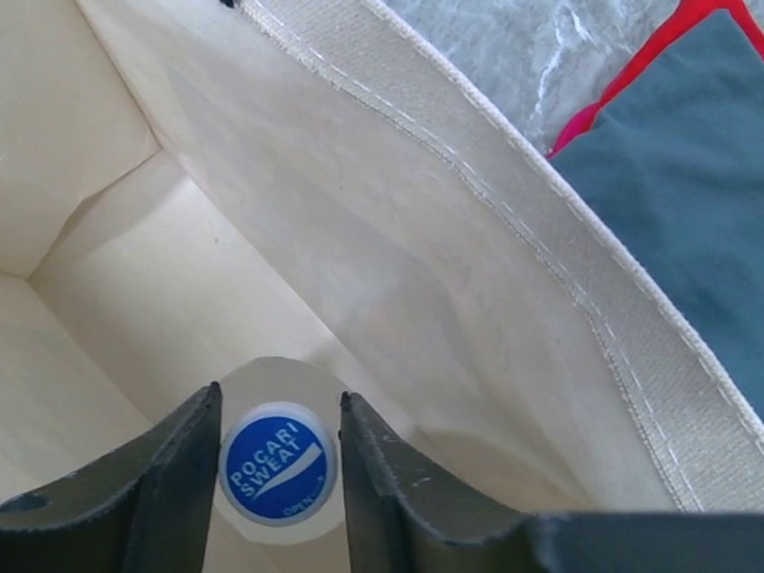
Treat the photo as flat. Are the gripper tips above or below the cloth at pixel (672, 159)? below
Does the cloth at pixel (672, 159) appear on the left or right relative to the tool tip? right
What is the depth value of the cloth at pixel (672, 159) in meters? about 0.306 m
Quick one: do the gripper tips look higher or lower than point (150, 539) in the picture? higher
